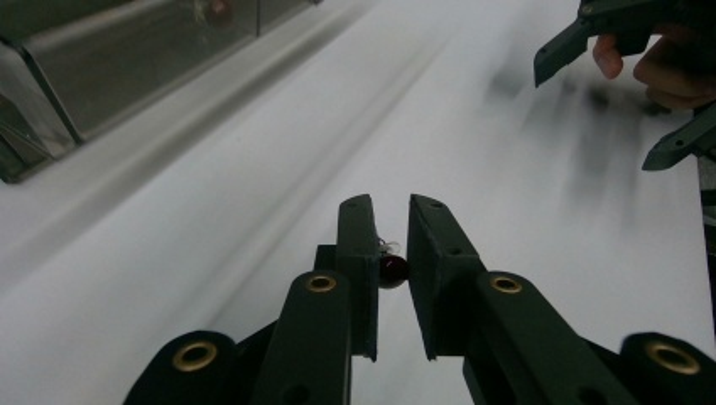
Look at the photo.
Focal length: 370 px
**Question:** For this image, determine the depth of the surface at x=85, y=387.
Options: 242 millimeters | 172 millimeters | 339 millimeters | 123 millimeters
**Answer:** 123 millimeters

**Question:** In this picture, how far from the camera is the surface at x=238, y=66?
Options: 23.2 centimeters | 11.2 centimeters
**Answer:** 23.2 centimeters

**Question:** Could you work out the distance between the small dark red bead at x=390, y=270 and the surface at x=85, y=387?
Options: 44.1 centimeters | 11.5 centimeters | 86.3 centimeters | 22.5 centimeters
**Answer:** 11.5 centimeters

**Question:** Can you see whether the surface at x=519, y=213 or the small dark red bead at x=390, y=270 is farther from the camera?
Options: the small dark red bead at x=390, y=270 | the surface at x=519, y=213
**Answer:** the surface at x=519, y=213

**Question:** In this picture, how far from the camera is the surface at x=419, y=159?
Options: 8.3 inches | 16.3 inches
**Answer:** 8.3 inches

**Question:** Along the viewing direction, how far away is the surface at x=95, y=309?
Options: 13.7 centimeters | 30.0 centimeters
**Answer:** 13.7 centimeters

